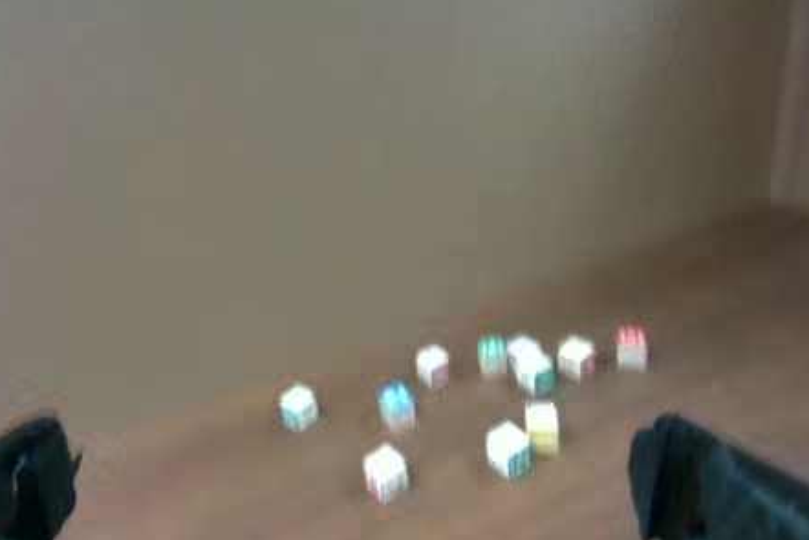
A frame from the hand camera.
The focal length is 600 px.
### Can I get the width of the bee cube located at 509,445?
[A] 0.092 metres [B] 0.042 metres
B

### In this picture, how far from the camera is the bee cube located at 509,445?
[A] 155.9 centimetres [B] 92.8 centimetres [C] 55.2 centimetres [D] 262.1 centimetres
C

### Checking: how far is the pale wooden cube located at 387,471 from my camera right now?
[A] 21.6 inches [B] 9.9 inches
A

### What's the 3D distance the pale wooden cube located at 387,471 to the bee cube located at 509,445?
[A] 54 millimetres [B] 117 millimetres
B

